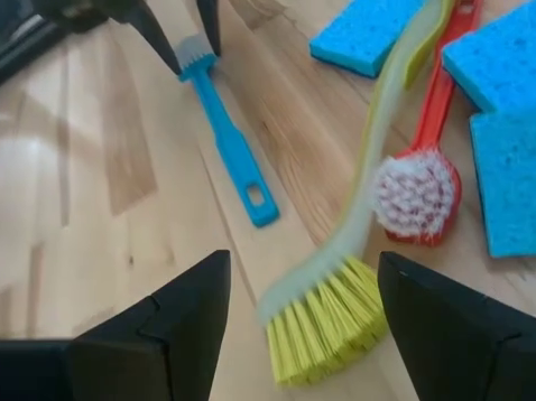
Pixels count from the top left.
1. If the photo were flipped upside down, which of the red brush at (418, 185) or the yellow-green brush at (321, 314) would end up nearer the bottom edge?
the red brush
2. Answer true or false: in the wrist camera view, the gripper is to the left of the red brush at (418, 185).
true
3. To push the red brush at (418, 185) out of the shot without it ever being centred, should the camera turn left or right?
left
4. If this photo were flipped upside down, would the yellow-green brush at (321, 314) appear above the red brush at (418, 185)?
yes
